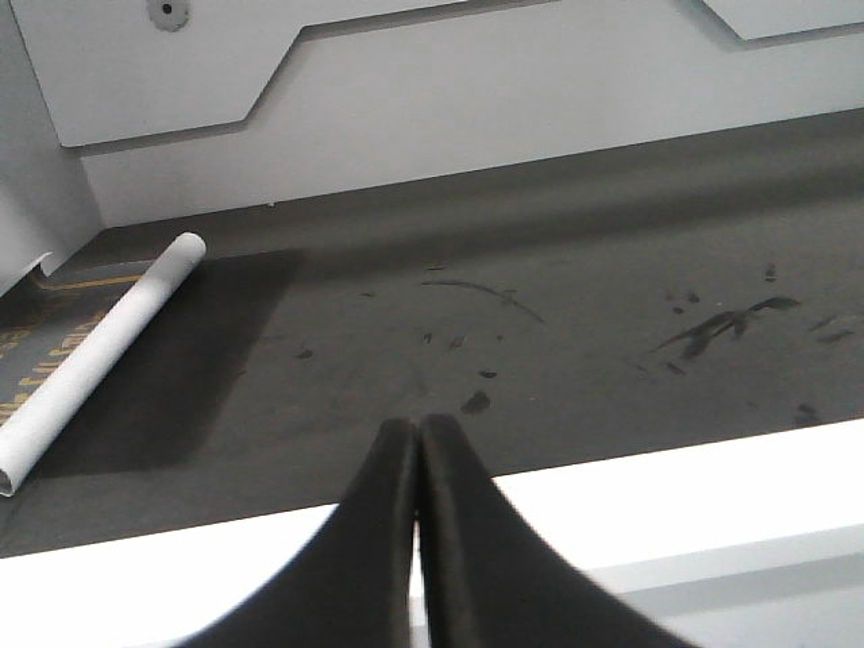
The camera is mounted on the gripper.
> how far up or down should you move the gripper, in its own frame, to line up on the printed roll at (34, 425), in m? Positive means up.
-0.178
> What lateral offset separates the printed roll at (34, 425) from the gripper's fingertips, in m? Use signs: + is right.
-0.251
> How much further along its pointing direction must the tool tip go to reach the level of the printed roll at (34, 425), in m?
0.291
